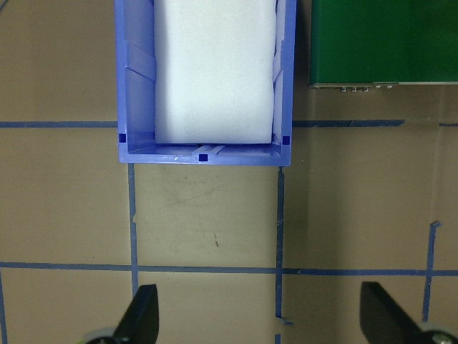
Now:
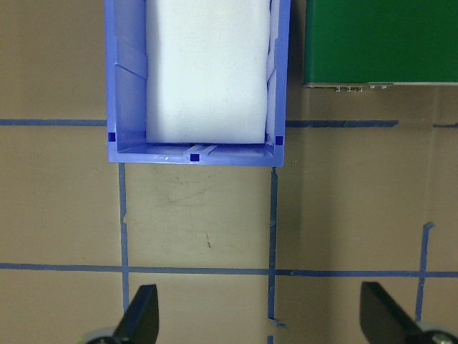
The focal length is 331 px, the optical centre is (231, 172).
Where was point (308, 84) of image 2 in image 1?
[314, 85]
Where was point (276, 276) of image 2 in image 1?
[283, 275]
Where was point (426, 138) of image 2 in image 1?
[432, 137]
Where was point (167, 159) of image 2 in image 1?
[176, 159]
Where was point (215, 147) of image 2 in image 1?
[222, 148]
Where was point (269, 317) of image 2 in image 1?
[276, 315]
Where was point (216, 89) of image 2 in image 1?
[223, 90]
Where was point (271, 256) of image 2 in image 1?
[278, 255]
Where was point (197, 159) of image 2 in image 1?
[206, 159]
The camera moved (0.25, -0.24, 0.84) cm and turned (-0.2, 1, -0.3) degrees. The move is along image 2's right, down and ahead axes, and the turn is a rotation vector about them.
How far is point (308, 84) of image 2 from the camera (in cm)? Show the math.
Same point in image 1: (314, 85)
Lens distortion: small
With the camera's turn undone = (314, 85) rotated by (0.2, -1, 0.3) degrees = (308, 85)
Parallax in y = 85 − 84 = 1 px, too small to triangulate
Estimated depth ≈ 47.5 cm
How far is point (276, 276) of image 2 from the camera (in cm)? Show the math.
Same point in image 1: (283, 275)
Lens distortion: small
With the camera's turn undone = (283, 275) rotated by (0.2, -1, 0.3) degrees = (277, 274)
Parallax in y = 274 − 276 = -2 px, too small to triangulate
Estimated depth ≈ 61.4 cm
